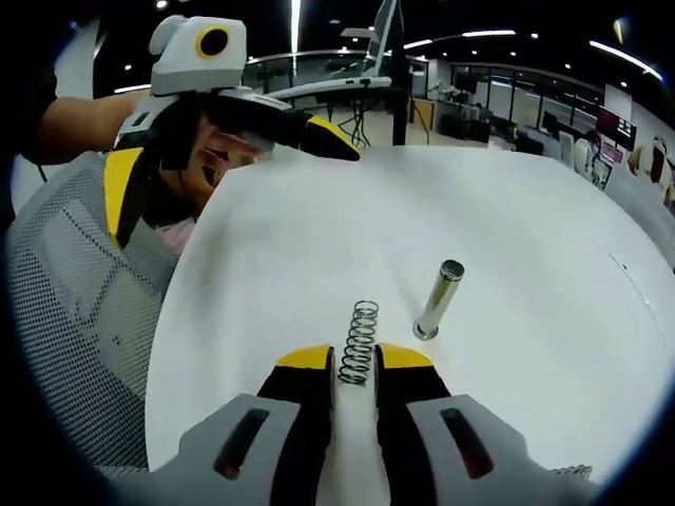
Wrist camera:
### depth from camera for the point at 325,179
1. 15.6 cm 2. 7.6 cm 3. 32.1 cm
3. 32.1 cm

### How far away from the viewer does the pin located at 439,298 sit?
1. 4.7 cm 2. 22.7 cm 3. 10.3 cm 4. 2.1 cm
3. 10.3 cm

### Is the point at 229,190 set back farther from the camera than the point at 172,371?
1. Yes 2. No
1. Yes

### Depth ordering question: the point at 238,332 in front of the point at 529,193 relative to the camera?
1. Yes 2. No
1. Yes

